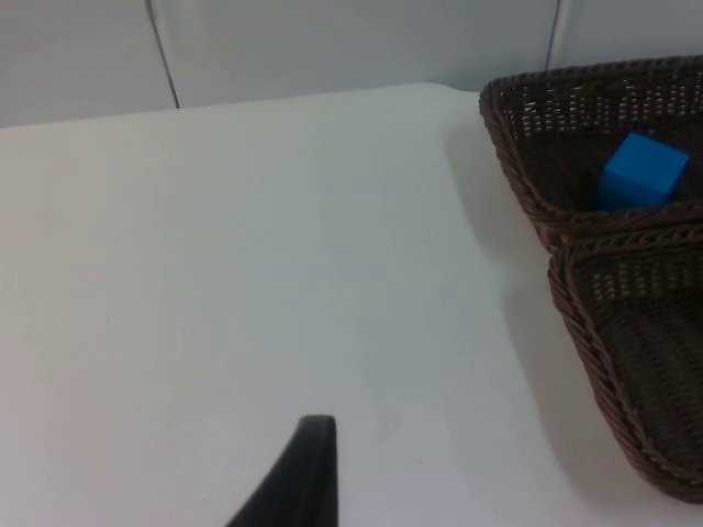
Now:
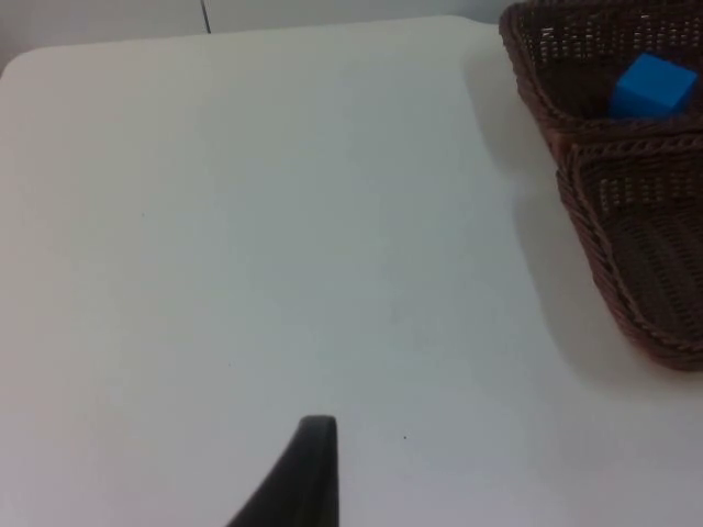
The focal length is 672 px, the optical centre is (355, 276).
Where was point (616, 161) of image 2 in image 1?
[610, 256]
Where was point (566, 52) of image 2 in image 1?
[549, 125]
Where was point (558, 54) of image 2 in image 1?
[541, 128]
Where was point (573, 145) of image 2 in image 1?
[563, 237]
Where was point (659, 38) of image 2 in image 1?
[645, 108]
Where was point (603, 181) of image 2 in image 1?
[597, 276]
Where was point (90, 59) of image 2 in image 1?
[52, 141]
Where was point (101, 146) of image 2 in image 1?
[64, 241]
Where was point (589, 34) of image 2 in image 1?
[573, 107]
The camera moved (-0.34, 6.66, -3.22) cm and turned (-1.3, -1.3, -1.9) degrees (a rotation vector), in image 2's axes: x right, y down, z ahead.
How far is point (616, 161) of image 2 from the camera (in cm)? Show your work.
In image 1: (610, 256)
Lens distortion: small
With the camera's turn undone = (610, 256) rotated by (1.3, 1.3, 1.9) degrees = (629, 249)
Disparity in y = 249 - 161 = 88 px
Pixels from centre = 249 - 276 = -27 px
Depth = (focal length * move down - pixels from centre * move ahead) / disparity = (672 * 6.66 - (-27) * (-3.22)) / 88 = (4475.52 - 86.94) / 88 = 4388.58 / 88 = 49.9 cm
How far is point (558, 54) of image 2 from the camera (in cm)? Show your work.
In image 1: (541, 128)
Lens distortion: small
With the camera's turn undone = (541, 128) rotated by (1.3, 1.3, 1.9) degrees = (564, 117)
Disparity in y = 117 - 54 = 63 px
Pixels from centre = 117 - 276 = -159 px
Depth = (focal length * move down - pixels from centre * move ahead) / disparity = (672 * 6.66 - (-159) * (-3.22)) / 63 = (4475.52 - 511.98) / 63 = 3963.54 / 63 = 62.9 cm
